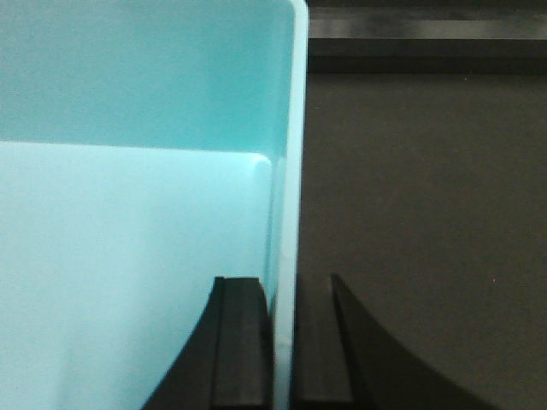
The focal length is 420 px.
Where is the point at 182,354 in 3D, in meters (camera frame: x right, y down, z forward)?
(-0.017, 0.032, 0.083)

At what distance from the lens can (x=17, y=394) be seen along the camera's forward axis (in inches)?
7.58

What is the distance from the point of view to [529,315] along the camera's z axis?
48.4cm

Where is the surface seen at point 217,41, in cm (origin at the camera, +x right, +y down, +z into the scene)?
(-2.3, -6.3, 18.3)

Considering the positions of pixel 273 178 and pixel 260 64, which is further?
pixel 273 178

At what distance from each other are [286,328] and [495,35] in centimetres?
84.3

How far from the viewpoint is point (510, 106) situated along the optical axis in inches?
30.07

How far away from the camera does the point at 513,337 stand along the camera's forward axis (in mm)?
459

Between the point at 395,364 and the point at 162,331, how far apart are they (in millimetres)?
153

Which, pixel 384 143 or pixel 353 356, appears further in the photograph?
pixel 384 143

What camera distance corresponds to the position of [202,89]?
20.8cm

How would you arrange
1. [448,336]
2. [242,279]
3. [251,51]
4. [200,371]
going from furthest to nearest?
1. [448,336]
2. [251,51]
3. [242,279]
4. [200,371]

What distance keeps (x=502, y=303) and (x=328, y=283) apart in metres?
0.47

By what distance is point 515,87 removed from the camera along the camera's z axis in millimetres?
799

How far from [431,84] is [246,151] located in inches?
26.57

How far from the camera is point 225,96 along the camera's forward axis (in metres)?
0.21

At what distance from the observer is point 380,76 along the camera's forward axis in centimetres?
82.3
